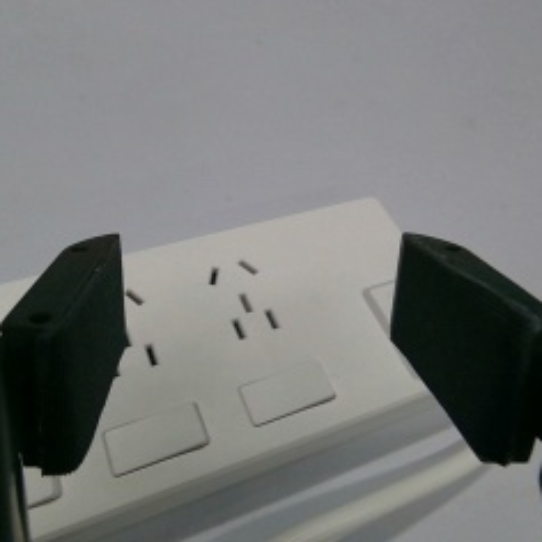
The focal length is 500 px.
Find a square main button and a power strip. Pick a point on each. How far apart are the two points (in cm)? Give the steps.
Square main button: at (157, 437), depth ≈ 15.1 cm
Power strip: at (262, 375), depth ≈ 16.7 cm
Offset across the image ≈ 3.7 cm
Depth offset = 16.7 − 15.1 = 1.6 cm
Total distance = √(offset across the image² + depth offset²) = √(3.7² + 1.6²) = 4.0 cm
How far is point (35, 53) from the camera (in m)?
0.296
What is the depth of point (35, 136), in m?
0.256
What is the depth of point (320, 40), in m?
0.334
